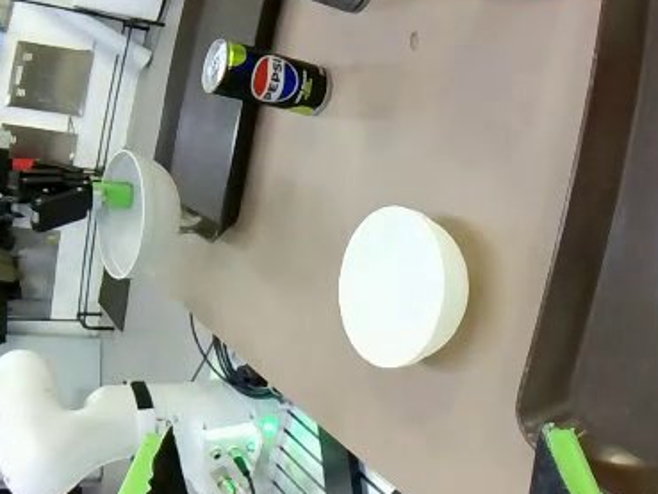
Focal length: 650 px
Point (341,364) is how far from the camera (cm)?
Answer: ~56.5 cm
Point (633,279) is how far from the camera (cm)?
Answer: ~33.6 cm
Point (475,437) is how far from the camera (cm)?
Answer: ~42.9 cm
Point (359,291) is how far from the camera (cm)?
Answer: ~47.7 cm
